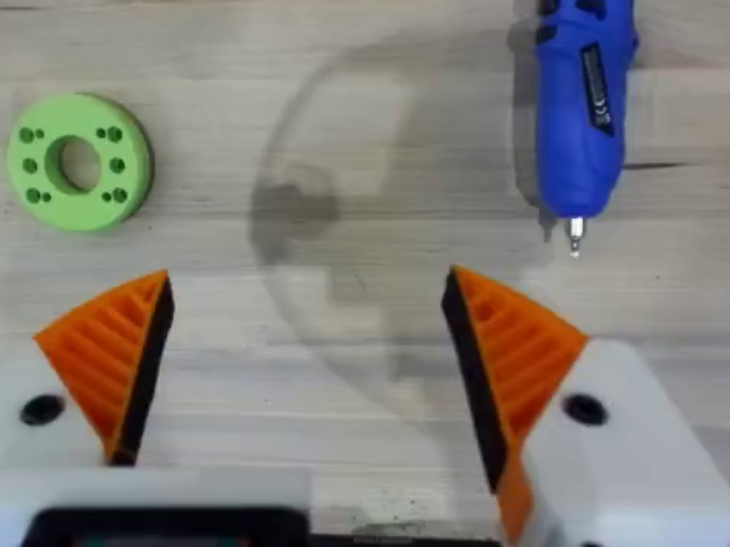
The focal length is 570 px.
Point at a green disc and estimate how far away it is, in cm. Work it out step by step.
Position in the image: (72, 115)
Endpoints: (8, 162), (149, 162)
Span in the image = 149 − 8 = 141 px
Real span ≈ 9.0 cm
Depth = focal length × real span ÷ span in the image = 570 × 9.0 ÷ 141 = 36.4 cm
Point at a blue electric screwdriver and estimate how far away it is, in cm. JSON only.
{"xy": [586, 36], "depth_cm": 30.4}
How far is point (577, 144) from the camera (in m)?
0.314
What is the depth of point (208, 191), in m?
0.378
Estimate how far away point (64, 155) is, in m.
0.377
